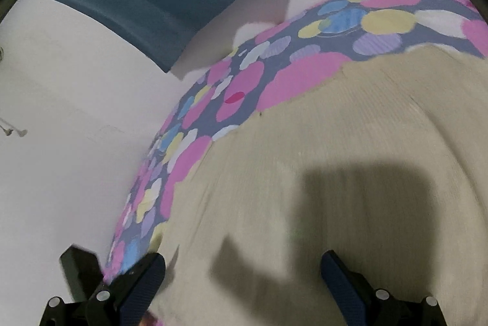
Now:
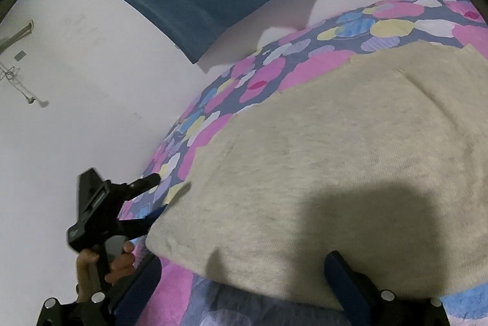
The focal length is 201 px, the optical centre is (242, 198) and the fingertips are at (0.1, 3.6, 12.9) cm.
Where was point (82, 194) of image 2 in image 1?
[69, 271]
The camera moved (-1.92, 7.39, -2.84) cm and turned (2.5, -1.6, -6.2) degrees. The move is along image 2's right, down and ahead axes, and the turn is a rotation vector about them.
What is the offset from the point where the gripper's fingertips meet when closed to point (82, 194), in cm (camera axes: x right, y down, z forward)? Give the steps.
Same point in image 1: (69, 271)
Lens distortion: too large to triangulate
Depth by eye ≈ 22.0 cm
Right of the camera ≈ -23.1 cm
Down from the camera ≈ -0.6 cm
From the fingertips = (right, down, depth) - fingertips = (-23.1, -0.6, 22.0) - (0.1, 3.6, 12.9) = (-23.2, -4.2, 9.1) cm
If I closed now, would that point be between the fingertips? no
